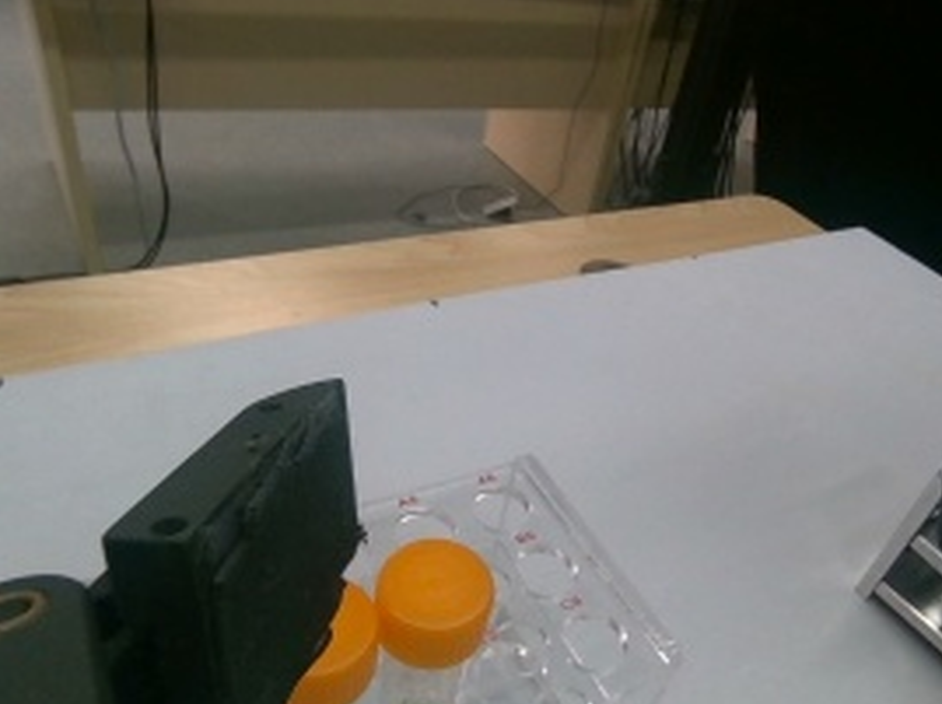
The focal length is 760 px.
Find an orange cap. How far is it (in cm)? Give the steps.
Pixel: (432, 586)
Opposite edges: (434, 541), (434, 667)
Apparent size = 667 − 541 = 126 px
Actual size ≈ 2.2 cm
Depth = focal length × actual size ÷ apparent size = 760 × 2.2 ÷ 126 = 13.3 cm
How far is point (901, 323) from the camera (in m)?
0.514
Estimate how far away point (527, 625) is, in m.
0.192
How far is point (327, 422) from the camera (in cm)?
8.9
